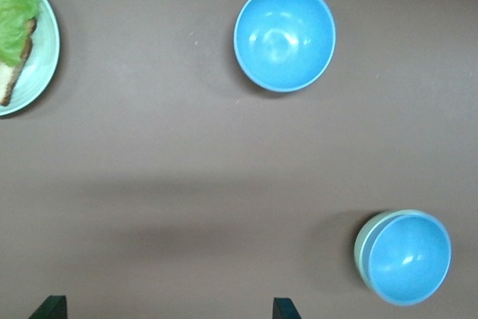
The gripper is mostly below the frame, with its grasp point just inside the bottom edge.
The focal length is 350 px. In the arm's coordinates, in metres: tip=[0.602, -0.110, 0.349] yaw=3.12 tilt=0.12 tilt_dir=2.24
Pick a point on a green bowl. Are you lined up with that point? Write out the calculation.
Green bowl: pixel (361, 255)
Spot straight below the gripper: (167, 173)
Offset right in the image ≈ 0.282 m
Offset up in the image ≈ -0.127 m
Image right, in the arm's axes = (cos(yaw), sin(yaw)) = (cos(3.12), sin(3.12)) = (-1.000, 0.022)
Image up, in the arm's axes = (-sin(yaw), cos(yaw)) = (-0.022, -1.000)
Move = offset right × image right + offset up × image up = 0.282 × (-1.000, 0.022) + (-0.127) × (-0.022, -1.000) = (-0.279, 0.133) m
Target = tip + move = (0.602, -0.110) + (-0.279, 0.133) = (0.323, 0.023) m
Length of the move = √((-0.279)² + 0.133²) = 0.309 m
Lined up (within 0.02 m)? 0.309 ≥ 0.02, so no
